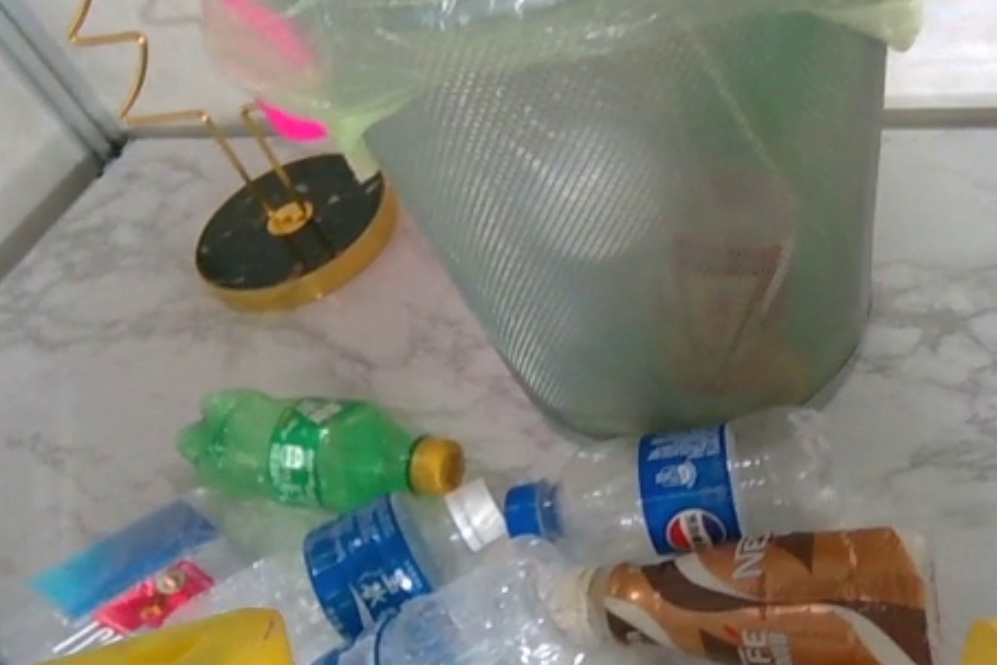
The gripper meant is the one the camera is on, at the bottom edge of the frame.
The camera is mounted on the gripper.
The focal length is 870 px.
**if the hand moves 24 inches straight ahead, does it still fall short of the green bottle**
no

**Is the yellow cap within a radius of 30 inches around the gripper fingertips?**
yes

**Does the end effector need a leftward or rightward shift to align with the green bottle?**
left

